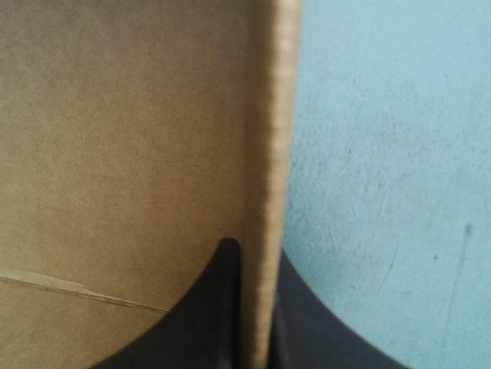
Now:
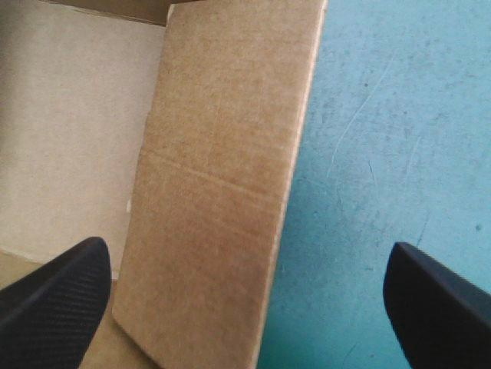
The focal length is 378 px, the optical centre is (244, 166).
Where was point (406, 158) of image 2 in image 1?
[379, 204]
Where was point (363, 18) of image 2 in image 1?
[348, 106]
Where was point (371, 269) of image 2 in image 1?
[354, 287]
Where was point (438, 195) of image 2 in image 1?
[404, 233]
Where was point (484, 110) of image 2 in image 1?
[435, 172]
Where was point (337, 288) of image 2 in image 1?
[327, 302]
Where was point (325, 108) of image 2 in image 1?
[320, 166]
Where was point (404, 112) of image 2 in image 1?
[378, 171]
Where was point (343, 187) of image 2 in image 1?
[333, 223]
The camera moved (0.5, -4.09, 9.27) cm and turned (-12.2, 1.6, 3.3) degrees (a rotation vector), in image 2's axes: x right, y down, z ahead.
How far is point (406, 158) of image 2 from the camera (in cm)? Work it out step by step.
Same point in image 1: (379, 204)
Lens distortion: small
With the camera's turn undone = (379, 204) rotated by (12.2, -1.6, -3.3) degrees = (367, 116)
Shift in y = 116 − 158 = -42 px
Pixels from centre = 116 − 166 = -50 px
Depth = (focal length × move down − pixels from centre × move ahead) / shift = (378 × (-4.09) − (-50) × 9.27) / (-42) = (-1546.02 − (-463.5)) / (-42) = -1082.52 / (-42) = 25.8 cm
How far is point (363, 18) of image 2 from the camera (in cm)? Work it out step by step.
Same point in image 1: (348, 106)
Lens distortion: small
With the camera's turn undone = (348, 106) rotated by (12.2, -1.6, -3.3) degrees = (336, 14)
Shift in x = 336 − 363 = -27 px
Pixels from centre = 336 − 244 = 92 px
Depth = (focal length × move right − pixels from centre × move ahead) / shift = (378 × 0.5 − 92 × 9.27) / (-27) = (189 − 852.84) / (-27) = -663.84 / (-27) = 24.6 cm
